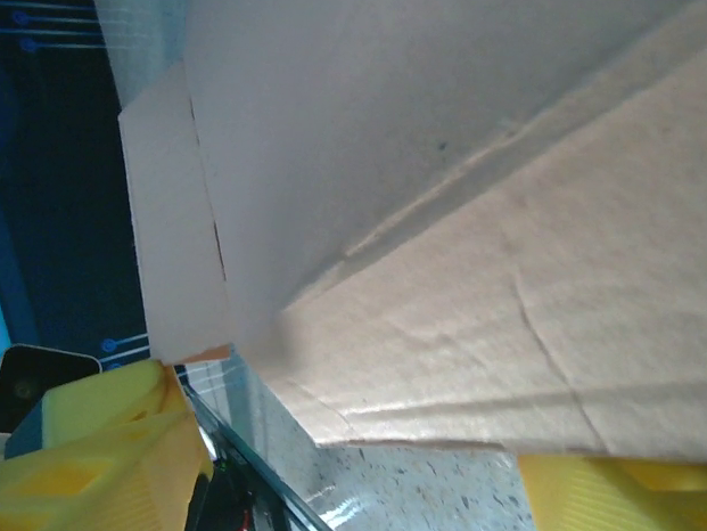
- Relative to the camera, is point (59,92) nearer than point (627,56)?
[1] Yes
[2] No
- 2
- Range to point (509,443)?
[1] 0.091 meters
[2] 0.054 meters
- 1
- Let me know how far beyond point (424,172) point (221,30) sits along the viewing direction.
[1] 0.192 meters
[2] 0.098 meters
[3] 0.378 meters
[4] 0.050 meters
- 4
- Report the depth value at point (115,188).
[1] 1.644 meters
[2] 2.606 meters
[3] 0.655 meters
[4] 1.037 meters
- 3
